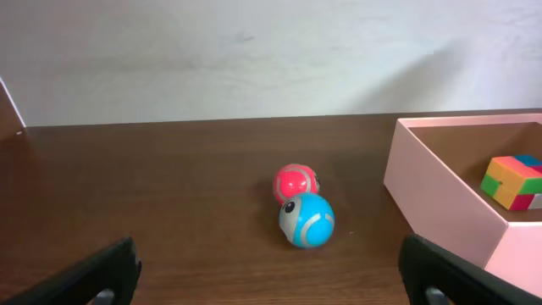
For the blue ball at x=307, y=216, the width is 2 in.
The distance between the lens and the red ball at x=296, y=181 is 13 in.
